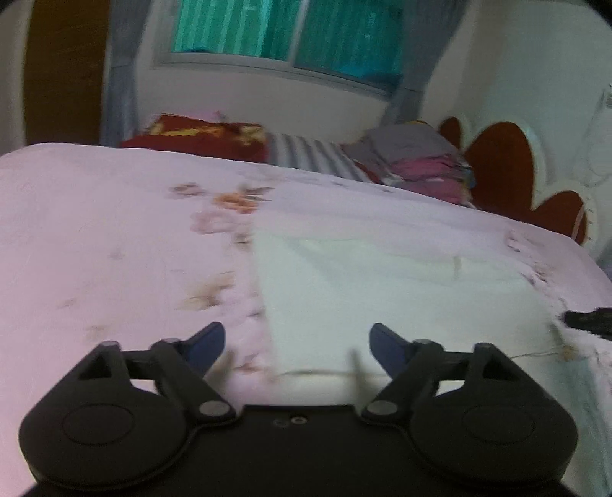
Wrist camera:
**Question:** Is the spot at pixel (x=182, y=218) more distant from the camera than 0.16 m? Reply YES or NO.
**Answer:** YES

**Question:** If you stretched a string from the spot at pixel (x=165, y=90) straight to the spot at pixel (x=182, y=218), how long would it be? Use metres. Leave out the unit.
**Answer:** 1.672

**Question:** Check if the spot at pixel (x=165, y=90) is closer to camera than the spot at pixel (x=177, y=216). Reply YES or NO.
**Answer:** NO

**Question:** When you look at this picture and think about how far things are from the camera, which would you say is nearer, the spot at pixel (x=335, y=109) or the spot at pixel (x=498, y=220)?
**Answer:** spot at pixel (x=498, y=220)

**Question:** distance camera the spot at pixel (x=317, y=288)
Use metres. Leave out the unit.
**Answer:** 0.252

